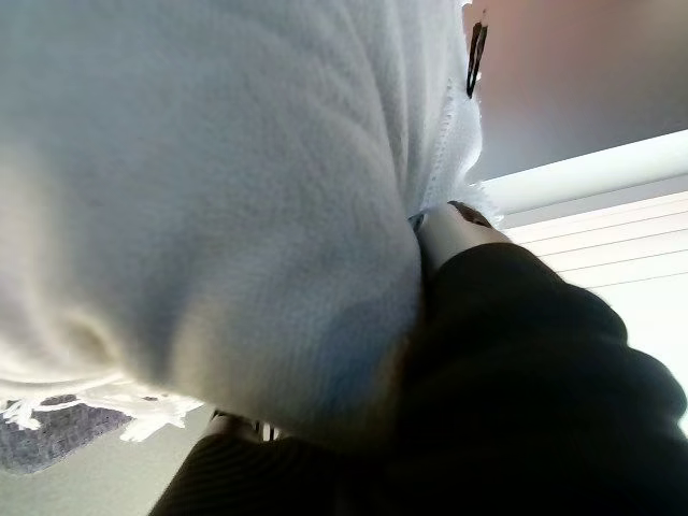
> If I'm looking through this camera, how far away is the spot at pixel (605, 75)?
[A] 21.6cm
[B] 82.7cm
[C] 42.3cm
[B] 82.7cm
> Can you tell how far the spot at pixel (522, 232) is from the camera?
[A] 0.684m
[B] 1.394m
[B] 1.394m
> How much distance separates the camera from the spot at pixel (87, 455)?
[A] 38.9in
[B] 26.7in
[B] 26.7in
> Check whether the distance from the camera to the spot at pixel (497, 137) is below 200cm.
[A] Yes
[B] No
[A] Yes
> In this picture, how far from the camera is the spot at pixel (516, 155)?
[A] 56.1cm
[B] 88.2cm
[B] 88.2cm
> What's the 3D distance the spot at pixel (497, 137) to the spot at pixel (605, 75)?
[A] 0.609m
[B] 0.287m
[B] 0.287m
